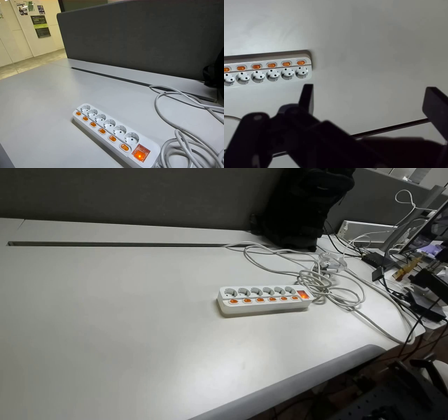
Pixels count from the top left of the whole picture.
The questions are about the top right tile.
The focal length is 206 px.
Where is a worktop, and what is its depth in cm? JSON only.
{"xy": [375, 46], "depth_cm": 66.6}
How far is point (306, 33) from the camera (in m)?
0.61
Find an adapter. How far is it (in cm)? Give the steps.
Position in the image: (254, 70)
Edges: (252, 54), (255, 84)
Apparent size = √((255 − 252)² + (84 − 54)²) = 30 px
Real size ≈ 9.2 cm
Depth = focal length × real size ÷ apparent size = 206 × 9.2 ÷ 30 = 63.2 cm
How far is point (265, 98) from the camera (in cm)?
67.1
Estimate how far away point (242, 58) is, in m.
0.61
